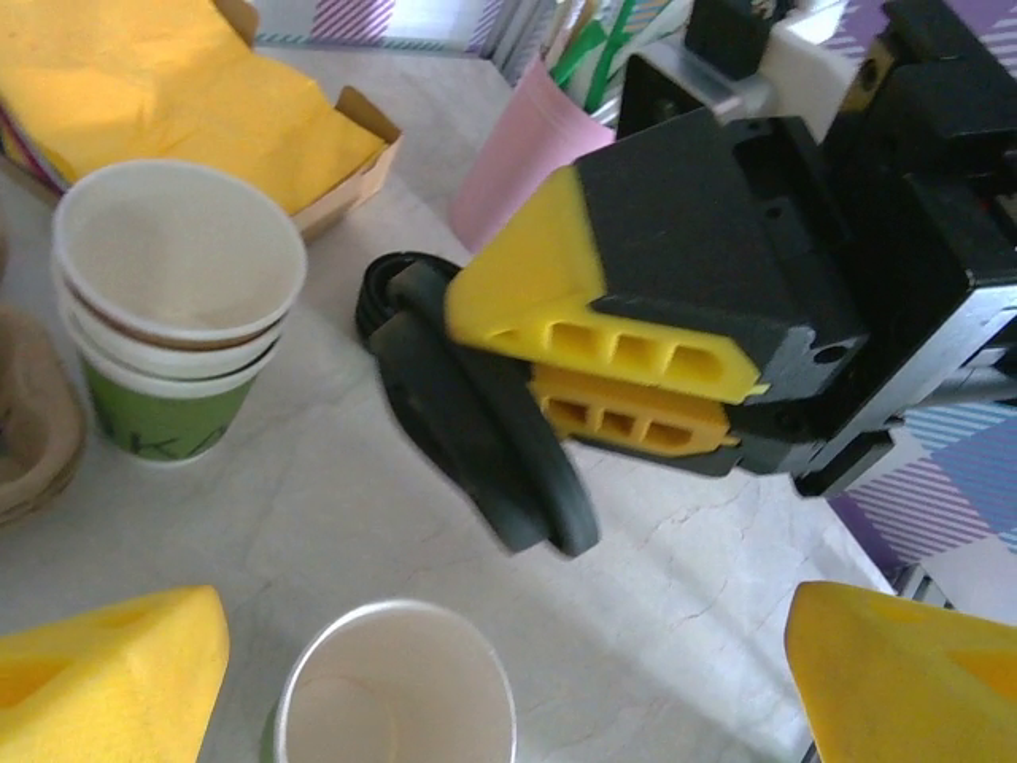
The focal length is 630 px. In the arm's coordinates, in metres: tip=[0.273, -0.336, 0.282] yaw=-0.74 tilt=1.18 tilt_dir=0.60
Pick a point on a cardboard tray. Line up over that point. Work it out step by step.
Cardboard tray: pixel (337, 201)
Going straight down, the gripper lands at: (277, 751)
Error right in the picture ≈ -0.018 m, ignoring height (the point only appears right of the landing spot because of the viewpoint)
Error up in the picture ≈ 0.344 m
Picture right, in the arm's axes = (cos(yaw), sin(yaw)) = (cos(-0.74), sin(-0.74)) = (0.738, -0.674)
Picture up, in the arm's axes = (-sin(yaw), cos(yaw)) = (0.674, 0.738)
Move = error right × picture right + error up × picture up = -0.018 × (0.738, -0.674) + 0.344 × (0.674, 0.738) = (0.219, 0.266) m
Goal = tip + move = (0.273, -0.336) + (0.219, 0.266) = (0.492, -0.070) m
Distance to move = √(0.219² + 0.266²) = 0.345 m
Lined up before the move (within 0.02 m)? 0.345 ≥ 0.02, so no
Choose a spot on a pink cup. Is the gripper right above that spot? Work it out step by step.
Pink cup: pixel (523, 153)
Going straight down, the gripper lands at: (277, 751)
Error right in the picture ≈ 0.095 m
Error up in the picture ≈ 0.390 m
Picture right, in the arm's axes = (cos(yaw), sin(yaw)) = (cos(-0.74), sin(-0.74)) = (0.738, -0.674)
Picture up, in the arm's axes = (-sin(yaw), cos(yaw)) = (0.674, 0.738)
Move = error right × picture right + error up × picture up = 0.095 × (0.738, -0.674) + 0.390 × (0.674, 0.738) = (0.333, 0.224) m
Goal = tip + move = (0.273, -0.336) + (0.333, 0.224) = (0.606, -0.112) m
Distance to move = √(0.333² + 0.224²) = 0.401 m
Lined up (within 0.02 m)? 0.401 ≥ 0.02, so no
